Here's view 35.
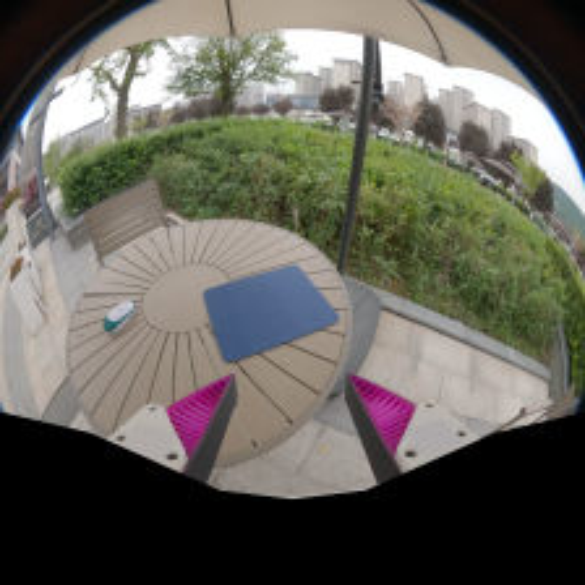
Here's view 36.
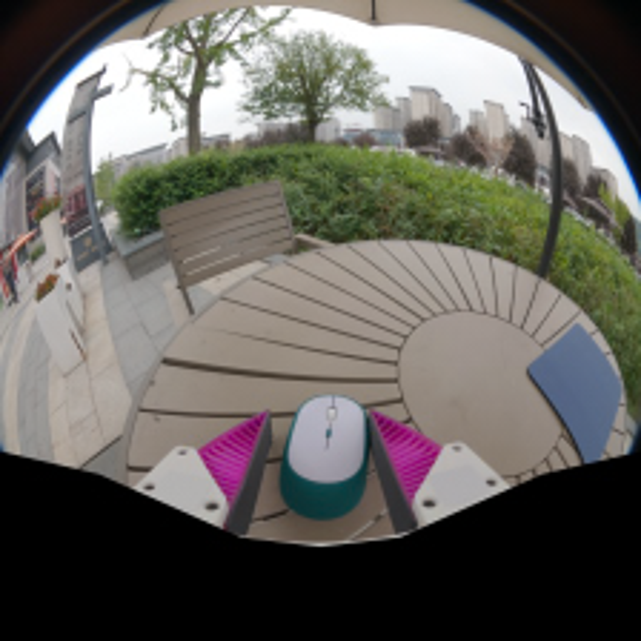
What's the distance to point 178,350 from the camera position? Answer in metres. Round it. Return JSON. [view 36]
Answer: {"result_m": 0.27}
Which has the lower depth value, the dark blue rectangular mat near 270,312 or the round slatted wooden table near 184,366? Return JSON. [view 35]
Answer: {"result": "round slatted wooden table"}
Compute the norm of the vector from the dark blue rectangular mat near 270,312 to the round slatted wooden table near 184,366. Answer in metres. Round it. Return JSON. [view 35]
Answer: {"result_m": 0.21}
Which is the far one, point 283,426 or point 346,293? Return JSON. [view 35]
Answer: {"result": "point 346,293"}
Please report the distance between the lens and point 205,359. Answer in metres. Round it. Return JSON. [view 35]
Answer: {"result_m": 0.40}
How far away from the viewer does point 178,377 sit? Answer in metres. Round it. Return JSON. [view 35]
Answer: {"result_m": 0.36}
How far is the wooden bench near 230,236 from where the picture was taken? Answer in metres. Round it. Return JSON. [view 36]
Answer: {"result_m": 0.79}
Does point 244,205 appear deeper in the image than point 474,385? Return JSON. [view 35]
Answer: {"result": true}
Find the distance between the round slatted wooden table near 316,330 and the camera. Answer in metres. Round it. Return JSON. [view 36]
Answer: {"result_m": 0.29}
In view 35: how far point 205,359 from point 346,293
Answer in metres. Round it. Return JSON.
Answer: {"result_m": 0.35}
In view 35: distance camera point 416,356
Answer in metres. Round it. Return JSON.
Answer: {"result_m": 1.27}
